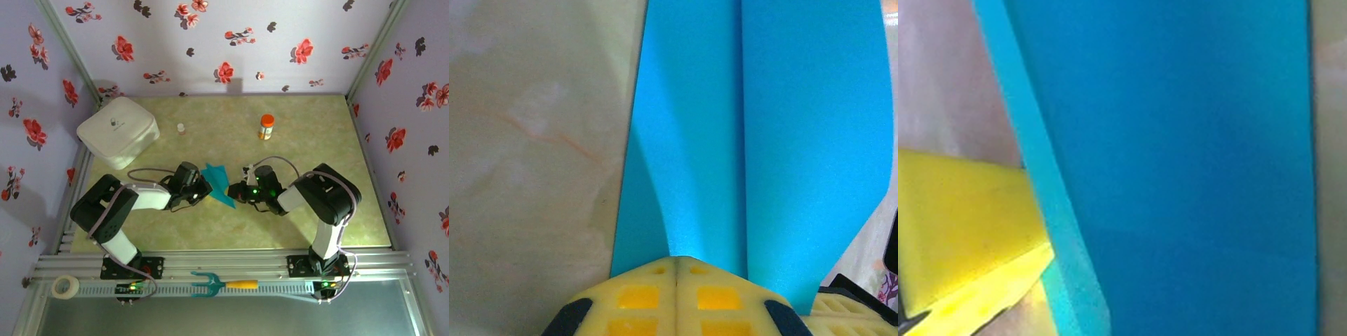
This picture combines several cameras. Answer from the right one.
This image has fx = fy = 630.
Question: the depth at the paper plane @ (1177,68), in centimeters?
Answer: 9.6 centimeters.

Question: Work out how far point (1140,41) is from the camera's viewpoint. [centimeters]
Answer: 10.1 centimeters.

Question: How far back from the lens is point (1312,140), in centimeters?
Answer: 8.3 centimeters.

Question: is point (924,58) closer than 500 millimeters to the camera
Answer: Yes.

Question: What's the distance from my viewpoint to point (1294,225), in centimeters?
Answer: 8.4 centimeters.

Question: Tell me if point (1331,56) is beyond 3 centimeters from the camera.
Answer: Yes.

